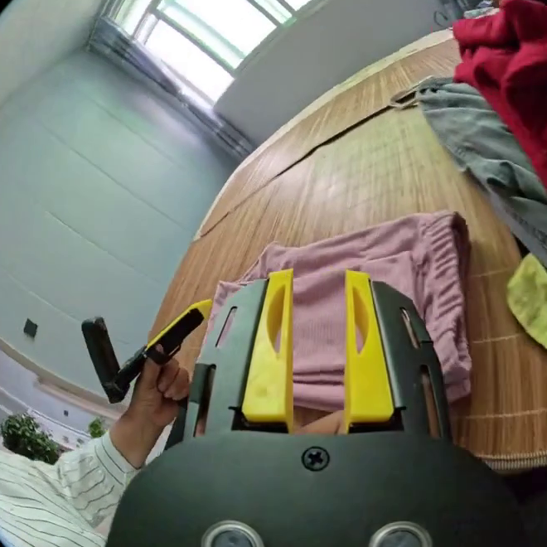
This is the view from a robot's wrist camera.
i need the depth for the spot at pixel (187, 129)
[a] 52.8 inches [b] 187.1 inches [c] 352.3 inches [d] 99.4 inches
[d] 99.4 inches
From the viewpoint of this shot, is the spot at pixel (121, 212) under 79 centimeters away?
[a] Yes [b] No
[b] No
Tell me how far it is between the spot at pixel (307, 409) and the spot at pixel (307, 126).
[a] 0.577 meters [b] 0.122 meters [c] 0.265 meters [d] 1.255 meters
[d] 1.255 meters
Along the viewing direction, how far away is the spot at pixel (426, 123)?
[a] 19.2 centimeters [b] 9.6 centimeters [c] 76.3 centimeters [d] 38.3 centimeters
[d] 38.3 centimeters
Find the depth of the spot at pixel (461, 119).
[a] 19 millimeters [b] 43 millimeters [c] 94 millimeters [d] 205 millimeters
[d] 205 millimeters
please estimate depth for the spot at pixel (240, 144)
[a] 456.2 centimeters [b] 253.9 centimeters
[b] 253.9 centimeters
